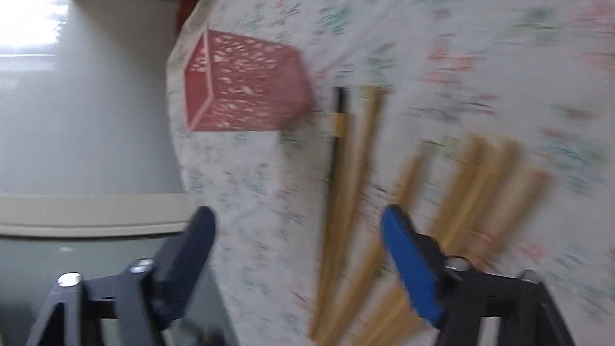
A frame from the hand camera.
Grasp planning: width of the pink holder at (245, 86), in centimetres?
~8.6 centimetres
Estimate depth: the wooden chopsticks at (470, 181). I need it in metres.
~0.142 metres
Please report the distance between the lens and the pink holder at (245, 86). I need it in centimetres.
~21.1 centimetres
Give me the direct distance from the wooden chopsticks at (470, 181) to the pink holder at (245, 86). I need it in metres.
~0.173 metres
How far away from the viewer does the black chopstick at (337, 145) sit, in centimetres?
~23.2 centimetres
